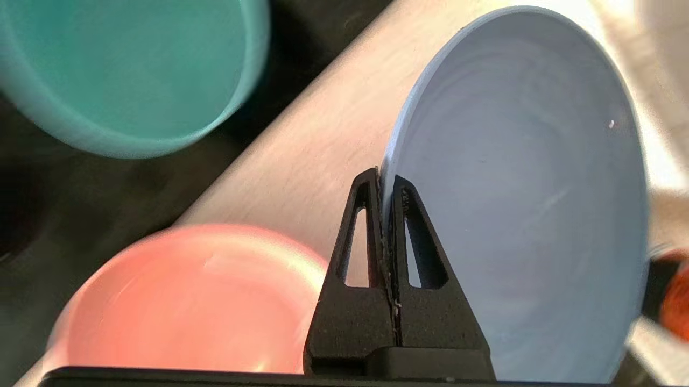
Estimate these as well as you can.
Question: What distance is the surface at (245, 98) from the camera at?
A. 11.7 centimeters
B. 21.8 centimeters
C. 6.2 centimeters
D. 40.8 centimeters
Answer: B

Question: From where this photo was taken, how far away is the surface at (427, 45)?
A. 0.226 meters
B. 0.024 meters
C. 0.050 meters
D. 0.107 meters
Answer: A

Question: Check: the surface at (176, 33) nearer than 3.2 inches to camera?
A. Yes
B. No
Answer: B

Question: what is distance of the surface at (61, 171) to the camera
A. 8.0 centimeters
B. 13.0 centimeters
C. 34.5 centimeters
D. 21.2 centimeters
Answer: D

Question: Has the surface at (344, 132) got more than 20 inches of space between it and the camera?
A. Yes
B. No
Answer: B

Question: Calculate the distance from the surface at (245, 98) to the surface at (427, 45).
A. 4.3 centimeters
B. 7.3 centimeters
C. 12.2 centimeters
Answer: C

